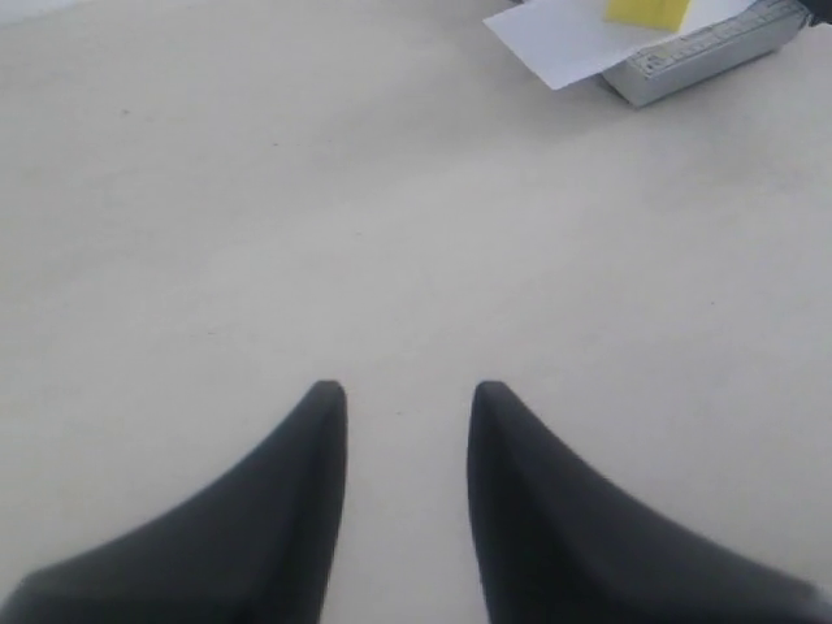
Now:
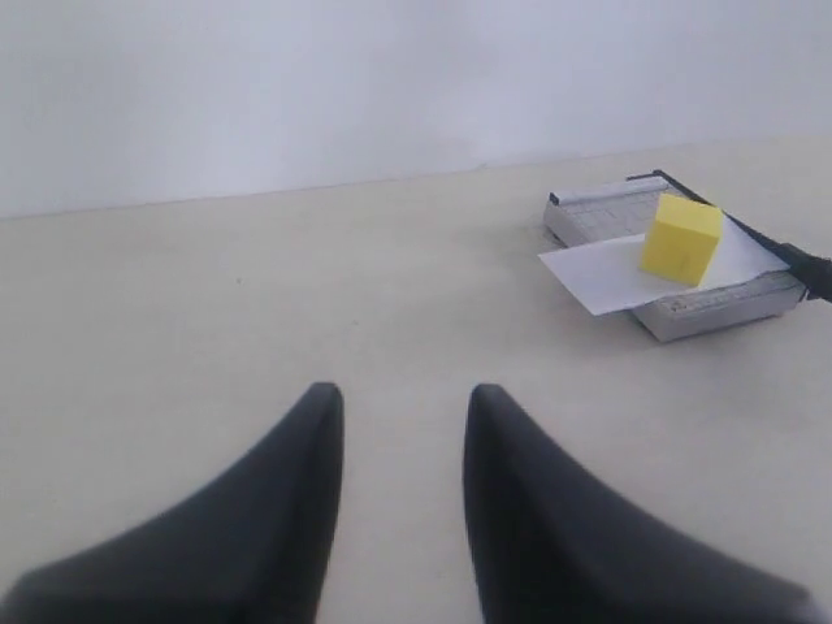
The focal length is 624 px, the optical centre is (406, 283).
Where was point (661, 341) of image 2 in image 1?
[636, 106]
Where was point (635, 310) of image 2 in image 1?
[603, 73]
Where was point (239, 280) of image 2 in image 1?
[126, 111]
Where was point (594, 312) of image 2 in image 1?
[555, 86]
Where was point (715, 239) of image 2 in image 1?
out of view
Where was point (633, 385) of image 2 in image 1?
[603, 168]
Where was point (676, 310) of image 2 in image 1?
[653, 66]
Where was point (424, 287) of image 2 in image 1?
[351, 86]
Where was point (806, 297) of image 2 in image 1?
[809, 22]
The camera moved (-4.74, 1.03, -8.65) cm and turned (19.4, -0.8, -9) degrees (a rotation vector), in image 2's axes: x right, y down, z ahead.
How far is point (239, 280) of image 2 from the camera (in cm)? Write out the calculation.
Same point in image 1: (126, 111)
Lens distortion: small
With the camera's turn undone = (126, 111) rotated by (-19.4, 0.8, 9) degrees = (161, 287)
Disparity in x = 161 - 239 = -78 px
Pixels from centre = 161 - 406 = -245 px
Depth = (focal length · move right - pixels from centre · move ahead) / disparity = (624 · (-4.74) - (-245) · (-8.65)) / (-78) = (-2957.76 - 2119.25) / (-78) = -5077.01 / (-78) = 65.1 cm
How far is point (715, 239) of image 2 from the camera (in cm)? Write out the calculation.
Same point in image 1: out of view, so can't triangulate
Depth ≈ 60.7 cm
